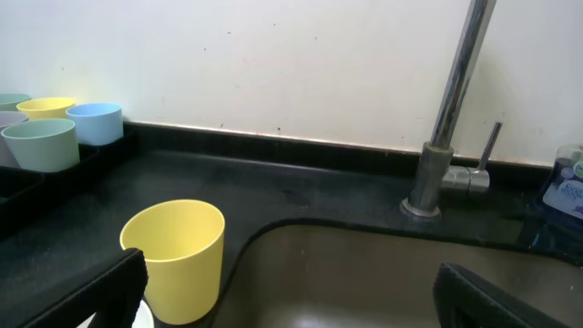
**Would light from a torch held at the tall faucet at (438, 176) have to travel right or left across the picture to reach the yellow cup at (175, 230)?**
left

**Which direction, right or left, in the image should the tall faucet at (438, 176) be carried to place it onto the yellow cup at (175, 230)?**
left

